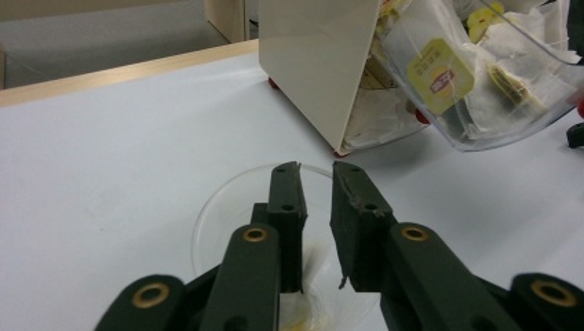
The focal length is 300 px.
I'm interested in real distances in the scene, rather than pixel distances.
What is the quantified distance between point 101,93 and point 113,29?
1.88m

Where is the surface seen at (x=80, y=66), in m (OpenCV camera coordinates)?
(-1.069, -0.499, 1.497)

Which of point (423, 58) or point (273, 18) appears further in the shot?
point (273, 18)

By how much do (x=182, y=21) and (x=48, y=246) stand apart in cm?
209.7

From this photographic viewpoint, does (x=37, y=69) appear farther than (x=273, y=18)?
Yes

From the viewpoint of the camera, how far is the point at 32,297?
17.2 cm

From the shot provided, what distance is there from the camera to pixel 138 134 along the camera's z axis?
27.0 cm

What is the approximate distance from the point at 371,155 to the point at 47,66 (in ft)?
5.97

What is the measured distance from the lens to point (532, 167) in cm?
28.3

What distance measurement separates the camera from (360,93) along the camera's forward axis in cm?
20.9

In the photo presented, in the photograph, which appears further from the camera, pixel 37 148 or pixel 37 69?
pixel 37 69

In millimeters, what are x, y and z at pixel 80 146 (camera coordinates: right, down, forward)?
(-181, -16, 254)

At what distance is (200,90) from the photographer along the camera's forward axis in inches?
12.82

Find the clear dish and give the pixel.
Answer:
(227, 207)

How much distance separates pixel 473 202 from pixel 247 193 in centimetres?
18.6

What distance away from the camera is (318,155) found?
27.1 centimetres

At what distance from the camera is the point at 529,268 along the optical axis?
0.21 m

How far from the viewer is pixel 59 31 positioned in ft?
5.66
